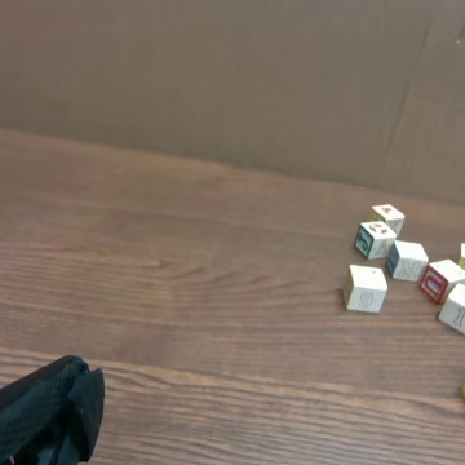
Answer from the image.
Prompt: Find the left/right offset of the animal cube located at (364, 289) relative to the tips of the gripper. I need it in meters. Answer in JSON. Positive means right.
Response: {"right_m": 0.059}

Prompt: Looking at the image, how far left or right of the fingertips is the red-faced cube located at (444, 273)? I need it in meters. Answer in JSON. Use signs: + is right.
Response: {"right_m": 0.142}

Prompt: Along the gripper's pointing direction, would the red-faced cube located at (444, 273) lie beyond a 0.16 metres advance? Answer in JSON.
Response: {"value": true}

